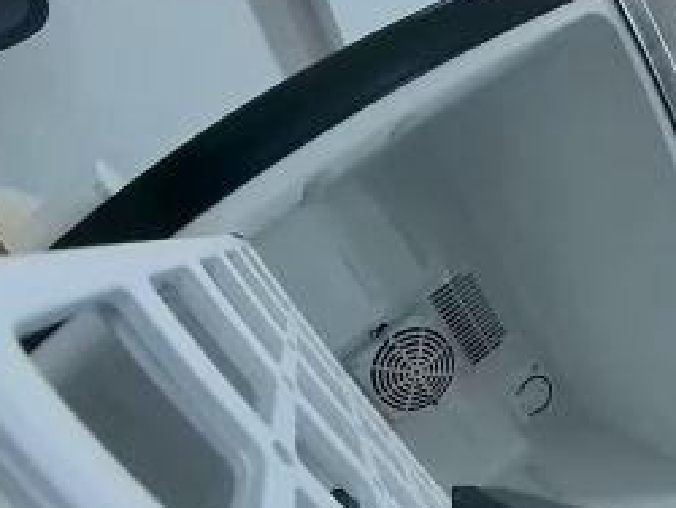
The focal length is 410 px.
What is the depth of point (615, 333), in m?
0.29
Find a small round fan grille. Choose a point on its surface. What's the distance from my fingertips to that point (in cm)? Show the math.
Where the fingertips would meet: pixel (428, 487), depth ~ 11.0 cm
Small round fan grille: pixel (415, 358), depth ~ 35.9 cm
Forward = object depth - fingertip depth = 35.9 - 11.0 = 24.9 cm
Right of the fingertips ~ 0.5 cm
Down from the fingertips ~ -0.2 cm
Distance = sqrt(forward**2 + right**2 + down**2) = sqrt(24.9**2 + 0.5**2 + (-0.2)**2) = 24.9 cm
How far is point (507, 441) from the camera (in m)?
0.41
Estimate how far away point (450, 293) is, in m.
0.36
